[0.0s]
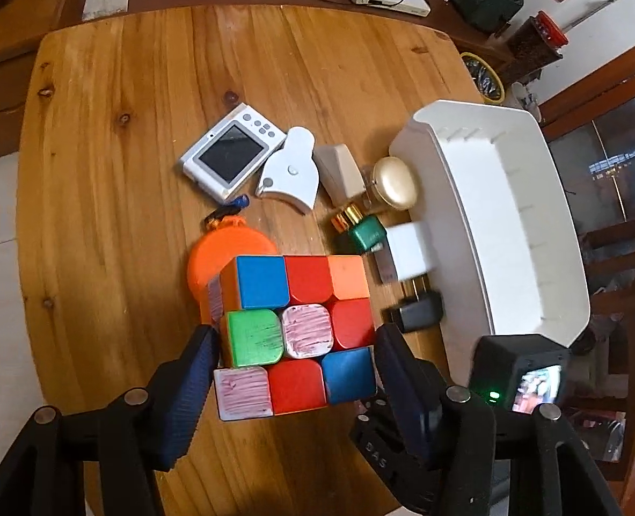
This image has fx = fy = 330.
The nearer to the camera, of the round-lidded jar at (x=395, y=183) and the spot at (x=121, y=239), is the spot at (x=121, y=239).
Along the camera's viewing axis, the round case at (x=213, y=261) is 0.240 meters out.
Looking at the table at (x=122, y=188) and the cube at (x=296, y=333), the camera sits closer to the cube.
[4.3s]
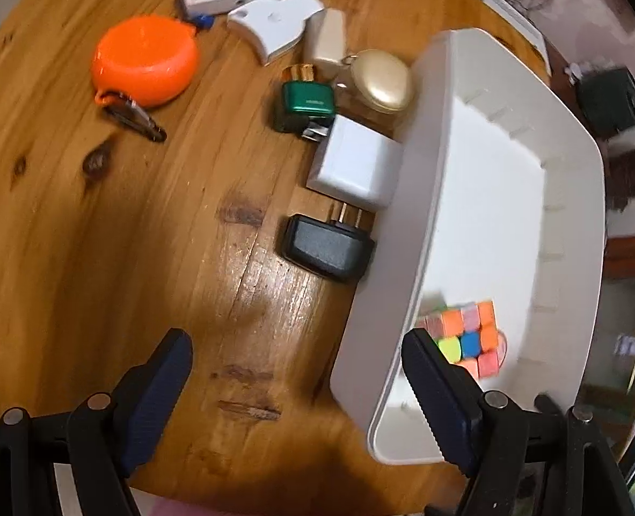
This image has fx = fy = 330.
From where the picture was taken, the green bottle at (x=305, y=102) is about 0.198 meters away.
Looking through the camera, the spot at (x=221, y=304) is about 0.215 meters away.
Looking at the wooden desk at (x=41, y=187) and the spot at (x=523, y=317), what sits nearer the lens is the wooden desk at (x=41, y=187).
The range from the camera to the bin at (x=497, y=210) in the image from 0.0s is 0.423 meters.
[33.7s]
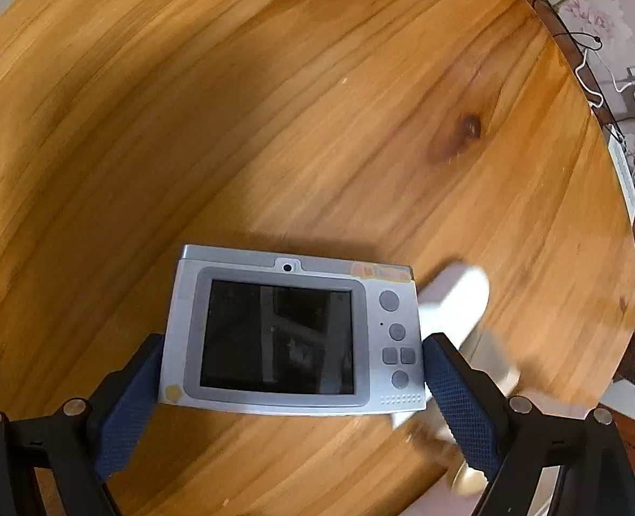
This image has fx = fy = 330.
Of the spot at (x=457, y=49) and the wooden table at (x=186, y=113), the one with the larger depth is the spot at (x=457, y=49).
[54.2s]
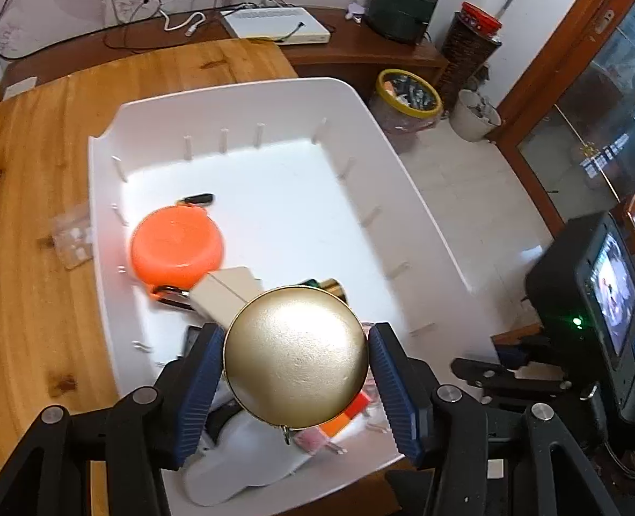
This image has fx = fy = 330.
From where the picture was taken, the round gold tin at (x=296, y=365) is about 0.108 meters away.
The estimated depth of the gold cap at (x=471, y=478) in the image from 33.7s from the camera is 0.145 meters.
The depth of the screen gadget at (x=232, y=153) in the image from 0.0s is 0.276 meters.
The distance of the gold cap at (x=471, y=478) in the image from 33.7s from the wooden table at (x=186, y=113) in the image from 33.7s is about 0.238 meters.
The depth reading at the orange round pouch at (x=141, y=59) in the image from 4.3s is 0.156 meters.
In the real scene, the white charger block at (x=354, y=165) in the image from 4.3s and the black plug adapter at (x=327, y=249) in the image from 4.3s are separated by 0.059 meters, point to point.
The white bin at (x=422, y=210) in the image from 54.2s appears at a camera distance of 0.253 meters.
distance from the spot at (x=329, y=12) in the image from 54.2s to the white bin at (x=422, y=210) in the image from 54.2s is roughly 1.299 meters
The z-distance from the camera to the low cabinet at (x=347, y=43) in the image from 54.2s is 1.015 meters.
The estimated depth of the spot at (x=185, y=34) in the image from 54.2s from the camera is 0.831 meters.
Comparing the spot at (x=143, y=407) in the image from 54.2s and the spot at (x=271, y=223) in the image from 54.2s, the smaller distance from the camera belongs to the spot at (x=143, y=407) in the image from 54.2s.
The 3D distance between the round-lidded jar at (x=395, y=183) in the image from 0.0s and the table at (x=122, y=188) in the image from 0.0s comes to 0.258 meters.
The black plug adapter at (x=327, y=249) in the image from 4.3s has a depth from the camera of 0.217 meters.
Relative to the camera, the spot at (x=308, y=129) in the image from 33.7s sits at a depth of 0.136 meters.
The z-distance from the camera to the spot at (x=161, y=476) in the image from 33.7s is 0.137 meters.
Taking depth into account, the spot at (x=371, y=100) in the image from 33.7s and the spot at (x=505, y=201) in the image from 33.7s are 0.103 meters apart.
